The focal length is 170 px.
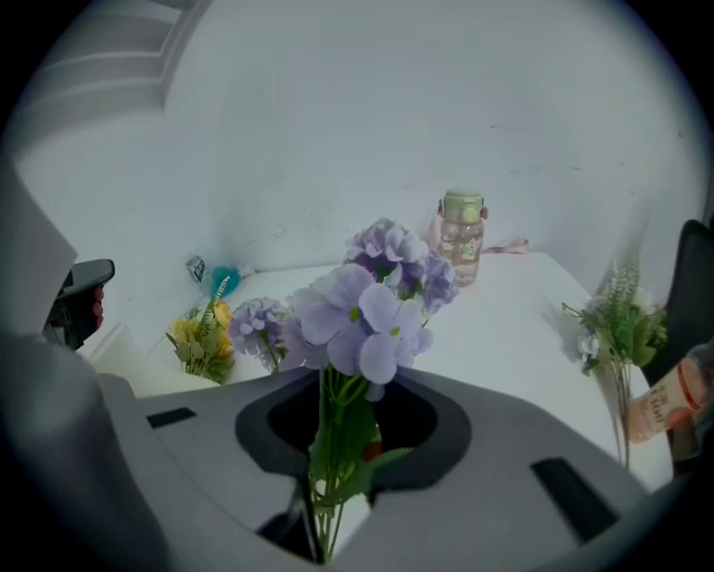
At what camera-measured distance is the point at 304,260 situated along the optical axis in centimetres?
54.2

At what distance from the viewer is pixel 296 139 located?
1.067 ft

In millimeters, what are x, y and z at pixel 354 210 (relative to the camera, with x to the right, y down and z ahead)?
(-11, -188, 416)

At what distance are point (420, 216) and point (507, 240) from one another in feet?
0.845

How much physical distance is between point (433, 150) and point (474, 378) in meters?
0.432

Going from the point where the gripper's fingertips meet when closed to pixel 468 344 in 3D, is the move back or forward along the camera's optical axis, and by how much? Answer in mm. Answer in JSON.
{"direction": "forward", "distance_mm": 114}

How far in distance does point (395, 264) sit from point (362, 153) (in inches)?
14.49

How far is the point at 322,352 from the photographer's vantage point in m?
0.085

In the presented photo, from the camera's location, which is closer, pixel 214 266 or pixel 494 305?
pixel 494 305

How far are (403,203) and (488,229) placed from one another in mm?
235

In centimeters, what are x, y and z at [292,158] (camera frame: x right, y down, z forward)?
(-16.7, -31.8, 35.6)

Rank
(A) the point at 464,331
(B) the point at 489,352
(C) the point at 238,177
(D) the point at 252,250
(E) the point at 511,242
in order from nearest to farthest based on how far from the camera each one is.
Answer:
(B) the point at 489,352 → (A) the point at 464,331 → (E) the point at 511,242 → (C) the point at 238,177 → (D) the point at 252,250

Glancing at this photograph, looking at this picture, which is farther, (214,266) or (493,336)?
(214,266)

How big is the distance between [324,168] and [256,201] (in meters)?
0.246

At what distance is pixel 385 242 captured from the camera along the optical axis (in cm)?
9.9

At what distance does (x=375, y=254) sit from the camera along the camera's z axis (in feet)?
0.323

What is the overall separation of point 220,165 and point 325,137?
369 millimetres

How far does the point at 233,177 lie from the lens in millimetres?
402

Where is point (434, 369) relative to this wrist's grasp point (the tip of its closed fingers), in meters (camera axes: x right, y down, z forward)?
(0.112, 0.066, 0.100)

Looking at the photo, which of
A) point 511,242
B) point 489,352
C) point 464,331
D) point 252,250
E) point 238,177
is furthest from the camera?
point 252,250

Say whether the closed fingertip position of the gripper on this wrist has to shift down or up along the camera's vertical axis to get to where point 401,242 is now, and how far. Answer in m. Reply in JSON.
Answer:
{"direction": "up", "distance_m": 0.077}

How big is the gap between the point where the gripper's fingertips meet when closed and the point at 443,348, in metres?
0.186

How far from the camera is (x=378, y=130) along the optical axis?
0.957 feet

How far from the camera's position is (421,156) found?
1.018 ft

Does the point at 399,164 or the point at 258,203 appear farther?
the point at 258,203

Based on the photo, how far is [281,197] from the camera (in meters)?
0.425

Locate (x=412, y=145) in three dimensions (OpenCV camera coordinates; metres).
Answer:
(0.117, -0.300, 0.300)
